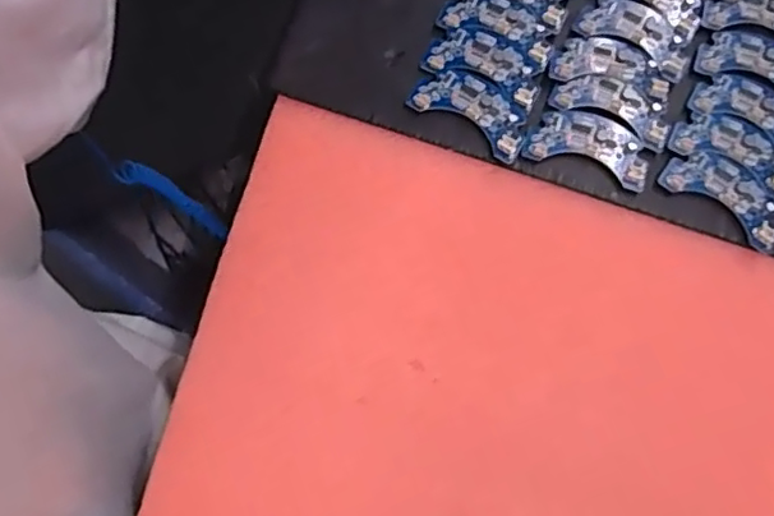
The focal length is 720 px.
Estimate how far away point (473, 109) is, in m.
0.387
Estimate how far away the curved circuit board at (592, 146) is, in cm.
38.6
